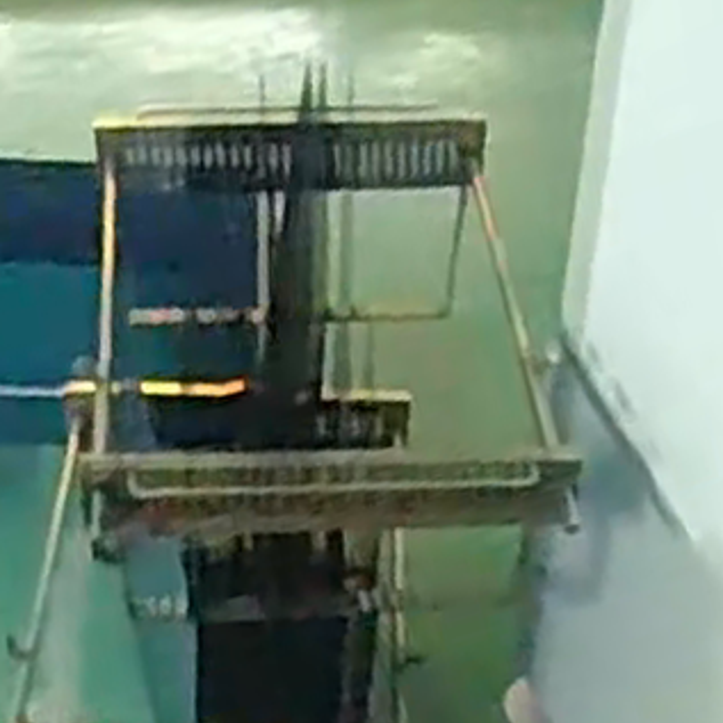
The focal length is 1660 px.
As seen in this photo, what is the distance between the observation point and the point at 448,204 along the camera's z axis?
6.098 ft

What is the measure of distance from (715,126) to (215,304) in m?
0.669

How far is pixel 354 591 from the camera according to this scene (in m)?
1.549

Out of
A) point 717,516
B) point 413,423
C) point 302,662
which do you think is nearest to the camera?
point 717,516

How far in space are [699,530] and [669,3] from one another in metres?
0.444

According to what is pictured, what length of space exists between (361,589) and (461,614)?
34.6 cm

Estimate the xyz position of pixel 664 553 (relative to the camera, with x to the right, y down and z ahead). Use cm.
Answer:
(27.4, 17.3, 148.9)

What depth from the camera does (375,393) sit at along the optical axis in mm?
1889

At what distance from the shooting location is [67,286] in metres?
2.088

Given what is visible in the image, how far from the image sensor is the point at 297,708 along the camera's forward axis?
1.561m

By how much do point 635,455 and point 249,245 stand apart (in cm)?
49.6

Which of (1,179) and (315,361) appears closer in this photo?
(315,361)

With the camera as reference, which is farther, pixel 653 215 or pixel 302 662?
pixel 302 662

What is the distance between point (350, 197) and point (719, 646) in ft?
2.126

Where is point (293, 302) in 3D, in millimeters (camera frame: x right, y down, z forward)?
(-75, -64, 1817)

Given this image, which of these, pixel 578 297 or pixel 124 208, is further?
pixel 124 208

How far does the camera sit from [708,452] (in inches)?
55.19

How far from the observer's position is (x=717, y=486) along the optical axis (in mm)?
1404

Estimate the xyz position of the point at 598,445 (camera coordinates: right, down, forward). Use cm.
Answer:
(22.2, 7.9, 155.2)

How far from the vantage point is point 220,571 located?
1.516 meters

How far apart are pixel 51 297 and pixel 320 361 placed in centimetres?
44.1

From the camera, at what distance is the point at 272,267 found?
5.830 ft

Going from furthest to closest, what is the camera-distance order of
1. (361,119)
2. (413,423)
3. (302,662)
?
1. (413,423)
2. (361,119)
3. (302,662)
